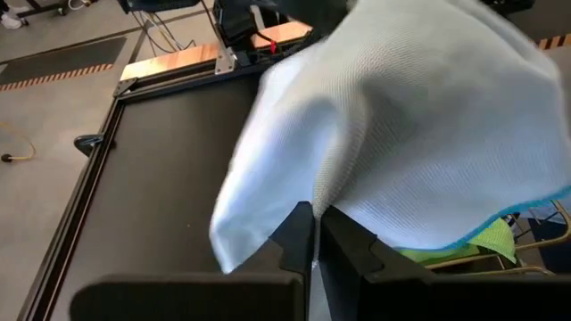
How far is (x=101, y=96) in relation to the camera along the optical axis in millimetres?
2440

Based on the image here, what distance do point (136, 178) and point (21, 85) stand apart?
10.879ft

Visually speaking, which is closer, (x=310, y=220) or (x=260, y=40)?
(x=310, y=220)

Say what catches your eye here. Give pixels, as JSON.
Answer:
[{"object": "light blue towel", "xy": [308, 191]}]

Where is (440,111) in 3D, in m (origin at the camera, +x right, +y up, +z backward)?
(0.059, 0.020, -0.112)

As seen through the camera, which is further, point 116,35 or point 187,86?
point 116,35

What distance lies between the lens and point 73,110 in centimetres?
242.6

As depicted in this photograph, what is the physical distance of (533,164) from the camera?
11.8 centimetres

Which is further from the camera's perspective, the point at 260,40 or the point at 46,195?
the point at 46,195

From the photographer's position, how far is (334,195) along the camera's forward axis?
0.102 m

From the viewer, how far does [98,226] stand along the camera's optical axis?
1.878 ft

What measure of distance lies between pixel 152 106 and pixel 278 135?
2.445ft

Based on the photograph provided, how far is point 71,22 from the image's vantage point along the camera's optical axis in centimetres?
341.2

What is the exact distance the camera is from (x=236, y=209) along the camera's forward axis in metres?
0.117

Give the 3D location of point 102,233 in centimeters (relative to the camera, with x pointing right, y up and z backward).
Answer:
(-36.5, -13.6, -56.2)

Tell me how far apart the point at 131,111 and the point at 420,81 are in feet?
2.643

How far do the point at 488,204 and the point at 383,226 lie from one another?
49mm

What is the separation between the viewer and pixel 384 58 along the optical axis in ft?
0.338
